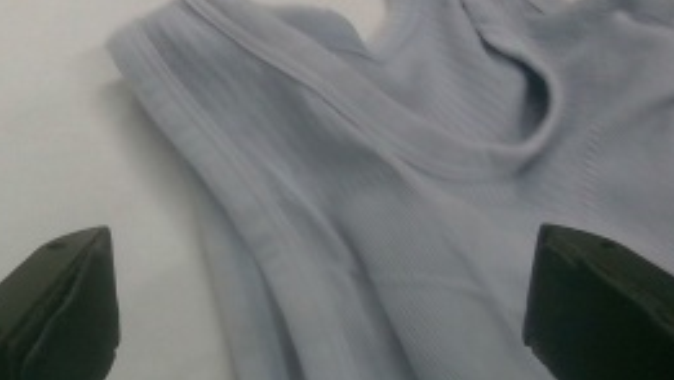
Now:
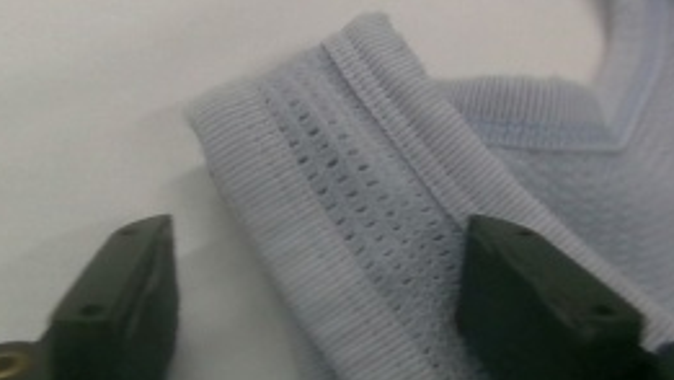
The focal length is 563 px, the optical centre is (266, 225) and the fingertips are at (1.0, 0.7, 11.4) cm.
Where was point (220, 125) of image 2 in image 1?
[127, 50]
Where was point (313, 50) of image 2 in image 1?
[177, 0]
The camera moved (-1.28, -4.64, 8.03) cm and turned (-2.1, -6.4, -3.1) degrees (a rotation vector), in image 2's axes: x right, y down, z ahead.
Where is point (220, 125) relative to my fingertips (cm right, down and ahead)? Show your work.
Same point in image 1: (127, 50)
Lens distortion: small
With the camera's turn undone = (127, 50) rotated by (2.1, 6.4, 3.1) degrees = (201, 25)
Disparity in y = 25 - 125 = -100 px
Pixels from centre = 25 - 225 = -200 px
Depth = (focal length · move down - pixels from centre · move ahead) / disparity = (563 · (-4.64) - (-200) · 8.03) / (-100) = (-2612.32 - (-1606)) / (-100) = -1006.32 / (-100) = 10.1 cm
Right of the camera = (x - centre x) · depth / focal length = (220 - 266) · 10.1 / 563 = -0.8 cm
Down from the camera = (y - centre y) · depth / focal length = (125 - 225) · 10.1 / 563 = -1.8 cm
Offset = (right, down, depth) - fingertips = (-0.8, -1.8, 10.1) - (1.0, 0.7, 11.4) = (-1.8, -2.5, -1.3) cm
Is that point where the fingertips would close? no
